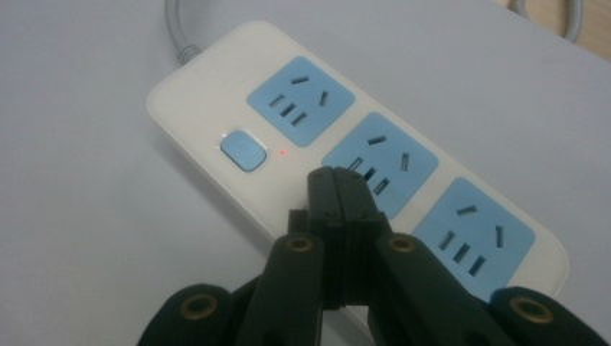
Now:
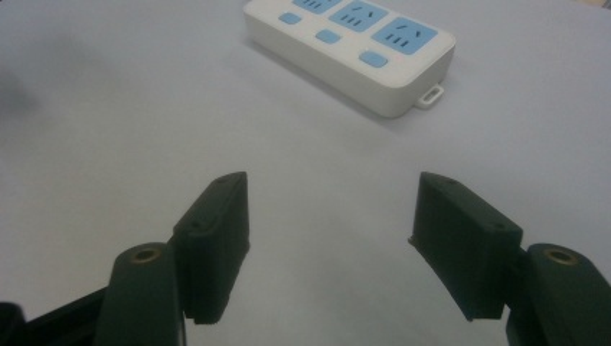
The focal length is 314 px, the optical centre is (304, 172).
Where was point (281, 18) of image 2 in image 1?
[226, 146]
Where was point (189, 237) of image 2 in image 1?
on the gripper
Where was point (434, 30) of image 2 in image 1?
[529, 229]
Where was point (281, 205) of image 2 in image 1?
out of view
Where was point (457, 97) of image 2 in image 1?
hidden
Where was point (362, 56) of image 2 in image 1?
hidden
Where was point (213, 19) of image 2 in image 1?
[99, 74]
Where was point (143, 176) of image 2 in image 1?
out of view
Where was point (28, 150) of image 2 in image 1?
out of view
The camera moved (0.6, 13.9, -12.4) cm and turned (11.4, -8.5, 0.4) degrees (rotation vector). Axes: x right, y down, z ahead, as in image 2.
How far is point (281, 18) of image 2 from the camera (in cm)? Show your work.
Match in image 1: (226, 146)
Lens distortion: small
Without the rotation = (226, 146) rotated by (-11.4, 8.5, -0.4) degrees = (274, 209)
Disparity in y = 209 - 18 = 191 px
Pixels from centre = 209 - 172 = 37 px
Depth = (focal length × move down - pixels from centre × move ahead) / disparity = (314 × 13.9 - 37 × (-12.4)) / 191 = (4364.6 - (-458.8)) / 191 = 4823.4 / 191 = 25.3 cm
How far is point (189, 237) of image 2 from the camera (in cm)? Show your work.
Match in image 1: it moves with the camera, so can't triangulate
Depth by eye ≈ 6.7 cm
